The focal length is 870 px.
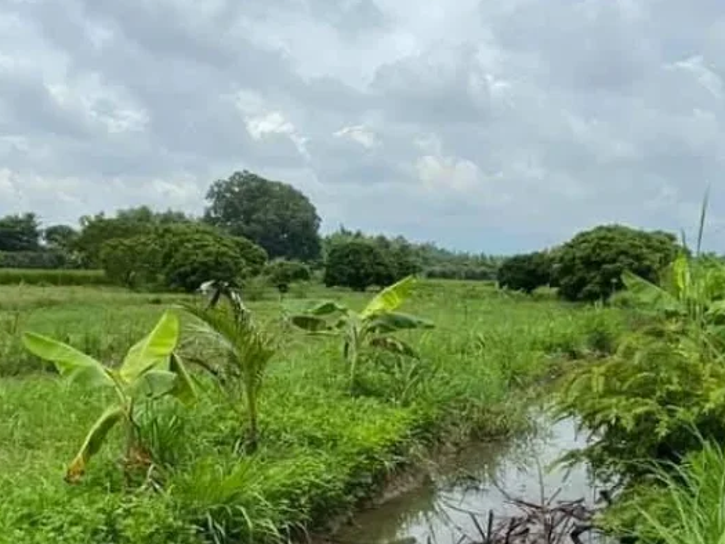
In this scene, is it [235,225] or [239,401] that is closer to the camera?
[239,401]

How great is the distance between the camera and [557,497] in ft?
26.1

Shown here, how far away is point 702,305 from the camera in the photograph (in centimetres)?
831

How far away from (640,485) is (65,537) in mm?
3566

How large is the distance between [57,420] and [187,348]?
254 cm

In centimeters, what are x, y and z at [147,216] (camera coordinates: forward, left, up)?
(6594, 1618, 418)

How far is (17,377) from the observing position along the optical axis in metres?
12.3

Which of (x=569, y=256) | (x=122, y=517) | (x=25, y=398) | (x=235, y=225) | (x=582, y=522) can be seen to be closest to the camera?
(x=122, y=517)

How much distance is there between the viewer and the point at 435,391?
32.9 ft

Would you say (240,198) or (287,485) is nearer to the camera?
(287,485)

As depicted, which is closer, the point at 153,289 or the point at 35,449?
the point at 35,449

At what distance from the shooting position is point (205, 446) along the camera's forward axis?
252 inches

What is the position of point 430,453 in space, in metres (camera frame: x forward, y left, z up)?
(9.27, -0.73, -1.95)

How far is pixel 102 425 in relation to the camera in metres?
5.41

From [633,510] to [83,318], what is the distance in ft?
56.6

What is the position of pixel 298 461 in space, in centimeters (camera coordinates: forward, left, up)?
(638, 47, -140)

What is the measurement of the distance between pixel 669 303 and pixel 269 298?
26365mm

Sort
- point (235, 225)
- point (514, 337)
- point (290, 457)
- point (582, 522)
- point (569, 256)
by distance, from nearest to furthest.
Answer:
1. point (582, 522)
2. point (290, 457)
3. point (514, 337)
4. point (569, 256)
5. point (235, 225)

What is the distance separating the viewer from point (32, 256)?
2055 inches

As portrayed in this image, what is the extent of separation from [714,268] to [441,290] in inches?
1247

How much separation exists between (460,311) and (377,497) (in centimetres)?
1735

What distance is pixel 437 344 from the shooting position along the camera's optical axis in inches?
555

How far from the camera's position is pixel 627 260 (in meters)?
35.2
